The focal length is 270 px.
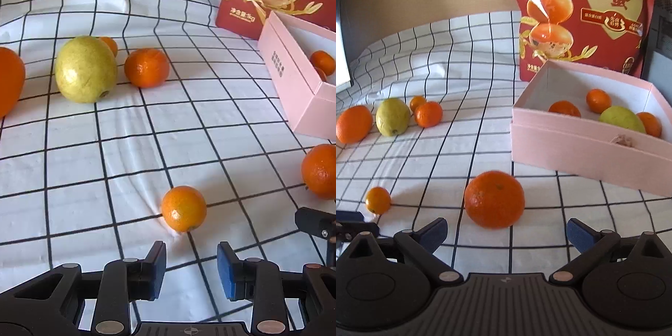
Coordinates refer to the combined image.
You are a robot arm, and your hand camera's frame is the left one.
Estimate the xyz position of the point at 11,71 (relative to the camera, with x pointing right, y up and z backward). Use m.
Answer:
(-0.144, 0.089, -0.211)

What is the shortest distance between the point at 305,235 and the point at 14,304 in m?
0.202

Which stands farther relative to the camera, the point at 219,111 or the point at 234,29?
the point at 234,29

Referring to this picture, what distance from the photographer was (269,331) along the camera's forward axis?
5.6 cm

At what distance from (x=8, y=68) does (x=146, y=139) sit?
0.482ft

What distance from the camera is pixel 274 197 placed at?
0.696ft

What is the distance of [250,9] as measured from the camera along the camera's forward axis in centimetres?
36.6

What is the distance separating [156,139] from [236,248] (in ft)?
0.369

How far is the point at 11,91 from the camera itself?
21.6 centimetres

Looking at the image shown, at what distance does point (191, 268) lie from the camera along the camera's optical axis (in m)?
0.169

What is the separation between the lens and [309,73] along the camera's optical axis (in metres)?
0.231

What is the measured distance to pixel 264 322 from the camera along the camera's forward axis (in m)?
0.060

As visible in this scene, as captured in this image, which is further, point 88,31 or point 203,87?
point 88,31

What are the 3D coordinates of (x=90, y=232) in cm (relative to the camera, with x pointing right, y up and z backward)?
(-5.3, -4.3, -17.7)

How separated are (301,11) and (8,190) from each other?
45.0 centimetres

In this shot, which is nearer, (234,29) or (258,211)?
(258,211)

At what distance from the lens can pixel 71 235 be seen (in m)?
0.174

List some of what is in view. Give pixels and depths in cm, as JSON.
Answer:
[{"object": "small orange", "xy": [184, 208], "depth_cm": 17.1}, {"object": "checked cloth", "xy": [50, 174], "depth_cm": 20.2}, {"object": "group", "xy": [147, 67], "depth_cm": 25.5}, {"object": "yellow-green fruit", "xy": [86, 68], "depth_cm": 21.7}]
